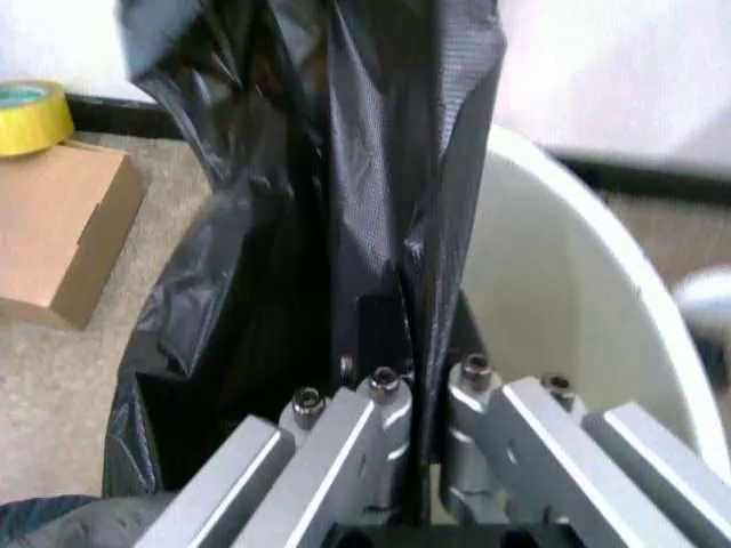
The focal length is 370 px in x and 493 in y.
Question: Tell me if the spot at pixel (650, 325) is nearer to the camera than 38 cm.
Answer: Yes.

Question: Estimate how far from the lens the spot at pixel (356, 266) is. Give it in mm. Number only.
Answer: 127

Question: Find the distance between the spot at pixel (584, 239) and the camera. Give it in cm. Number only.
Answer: 23.6

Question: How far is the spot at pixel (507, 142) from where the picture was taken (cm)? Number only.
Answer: 25.9

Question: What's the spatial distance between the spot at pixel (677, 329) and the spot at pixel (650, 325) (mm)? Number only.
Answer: 12

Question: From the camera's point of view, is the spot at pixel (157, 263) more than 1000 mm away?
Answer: No.

